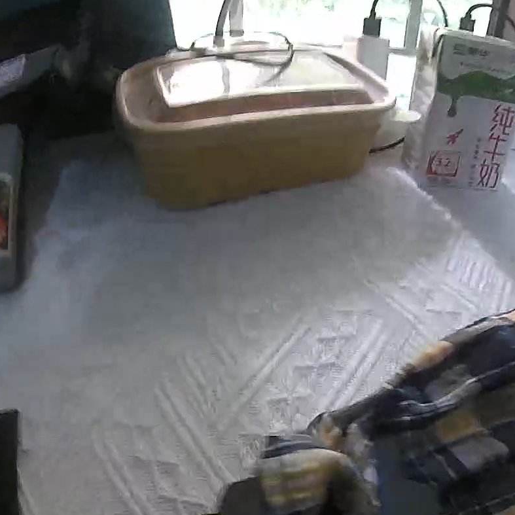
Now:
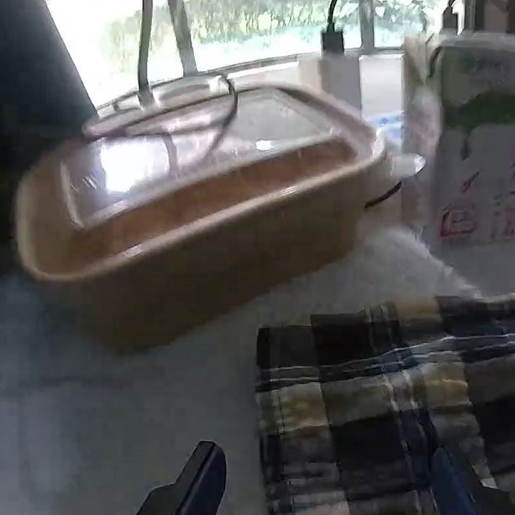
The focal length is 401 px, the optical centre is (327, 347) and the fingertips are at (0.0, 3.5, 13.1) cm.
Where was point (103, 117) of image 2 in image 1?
[183, 49]
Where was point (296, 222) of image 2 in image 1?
[320, 132]
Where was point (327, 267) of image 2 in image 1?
[336, 181]
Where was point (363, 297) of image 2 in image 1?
[360, 201]
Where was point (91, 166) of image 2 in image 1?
[179, 71]
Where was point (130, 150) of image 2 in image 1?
[210, 66]
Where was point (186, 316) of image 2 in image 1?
[224, 186]
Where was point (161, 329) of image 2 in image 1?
[202, 192]
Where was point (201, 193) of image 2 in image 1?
[258, 101]
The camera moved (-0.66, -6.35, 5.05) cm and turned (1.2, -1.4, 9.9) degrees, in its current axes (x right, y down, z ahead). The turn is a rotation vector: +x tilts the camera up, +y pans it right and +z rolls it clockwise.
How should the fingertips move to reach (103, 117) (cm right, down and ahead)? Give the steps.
Same point in image 1: (183, 49)
Lens distortion: too large to triangulate
Depth by eye ≈ 19.1 cm
Right of the camera ≈ -13.9 cm
Down from the camera ≈ -14.4 cm
From the fingertips = (right, down, depth) - fingertips = (-13.9, -14.4, 19.1) - (0.0, 3.5, 13.1) = (-13.9, -17.9, 6.0) cm
Would closing now pinch that exact spot? no
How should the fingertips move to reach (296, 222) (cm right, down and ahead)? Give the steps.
Same point in image 1: (320, 132)
Lens distortion: too large to triangulate
Depth by eye ≈ 15.5 cm
Right of the camera ≈ -1.2 cm
Down from the camera ≈ -5.0 cm
From the fingertips = (right, down, depth) - fingertips = (-1.2, -5.0, 15.5) - (0.0, 3.5, 13.1) = (-1.2, -8.5, 2.4) cm
Would closing now pinch that exact spot? no
